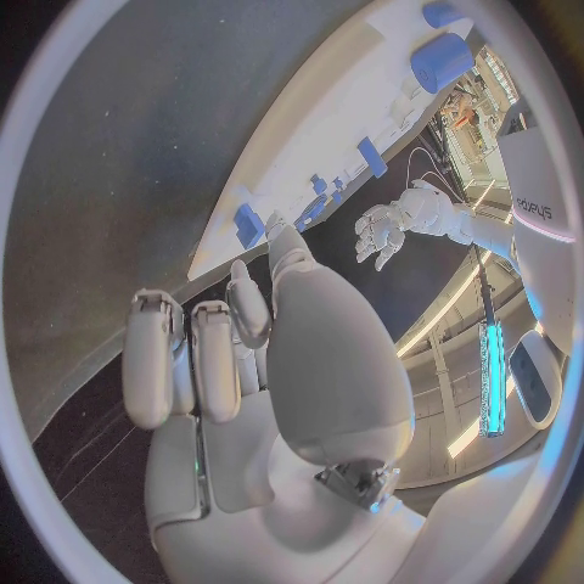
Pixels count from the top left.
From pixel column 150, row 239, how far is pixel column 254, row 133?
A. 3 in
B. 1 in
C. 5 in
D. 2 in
A.
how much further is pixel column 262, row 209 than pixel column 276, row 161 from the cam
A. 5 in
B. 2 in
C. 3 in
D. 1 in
C.
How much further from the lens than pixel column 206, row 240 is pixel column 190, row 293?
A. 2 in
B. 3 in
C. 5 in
B.
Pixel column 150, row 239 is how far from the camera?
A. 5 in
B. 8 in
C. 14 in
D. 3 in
D.
